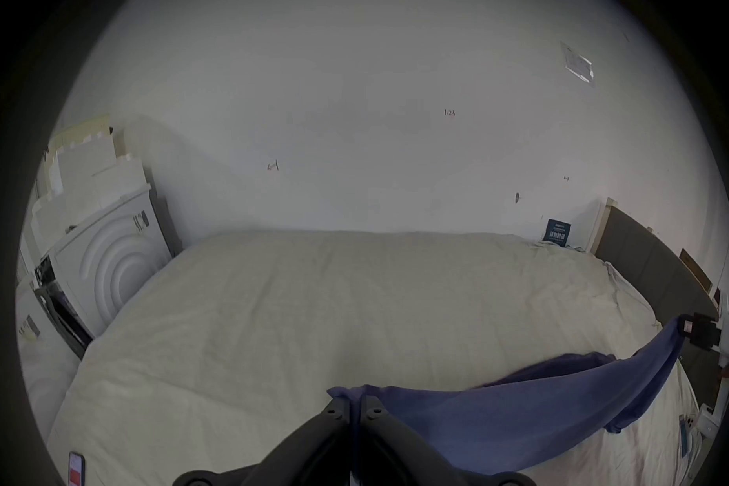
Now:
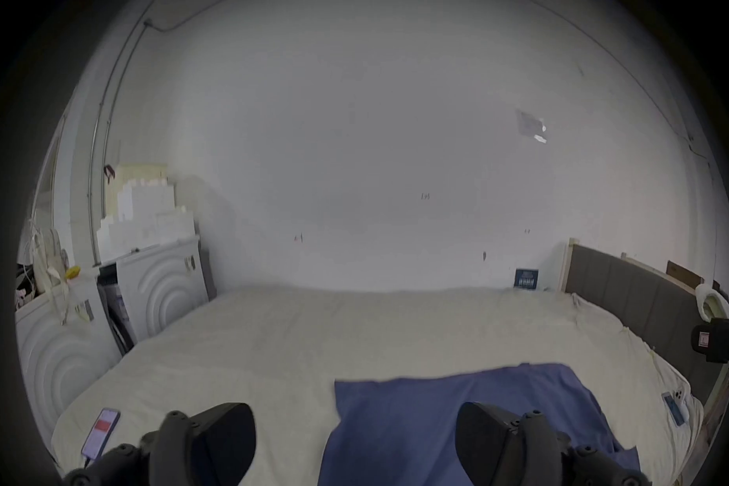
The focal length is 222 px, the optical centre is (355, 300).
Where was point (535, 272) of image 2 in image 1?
[568, 226]
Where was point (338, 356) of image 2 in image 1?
[333, 359]
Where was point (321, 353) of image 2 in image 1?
[307, 354]
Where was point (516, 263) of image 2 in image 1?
[550, 212]
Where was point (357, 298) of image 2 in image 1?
[355, 245]
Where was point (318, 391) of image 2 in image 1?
hidden
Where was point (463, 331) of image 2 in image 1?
[506, 308]
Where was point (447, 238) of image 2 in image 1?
[474, 170]
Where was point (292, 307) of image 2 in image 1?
[266, 264]
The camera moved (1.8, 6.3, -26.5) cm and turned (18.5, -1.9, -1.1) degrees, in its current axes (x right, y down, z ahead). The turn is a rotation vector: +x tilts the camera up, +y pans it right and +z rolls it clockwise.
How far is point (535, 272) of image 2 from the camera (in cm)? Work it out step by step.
In image 1: (568, 226)
Lens distortion: too large to triangulate
Estimated depth ≈ 103.3 cm
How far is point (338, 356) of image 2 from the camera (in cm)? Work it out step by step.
In image 1: (333, 359)
Lens distortion: small
Without the rotation = (333, 359) rotated by (-18.5, 1.9, 1.1) degrees = (336, 445)
Parallax in y = 445 - 356 = 89 px
Pixels from centre = 445 - 300 = 145 px
Depth = (focal length × move down - pixels from centre × move ahead) / parallax = (222 × 6.3 - 145 × (-26.5)) / 89 = (1398.6 - (-3842.5)) / 89 = 5241.1 / 89 = 58.9 cm
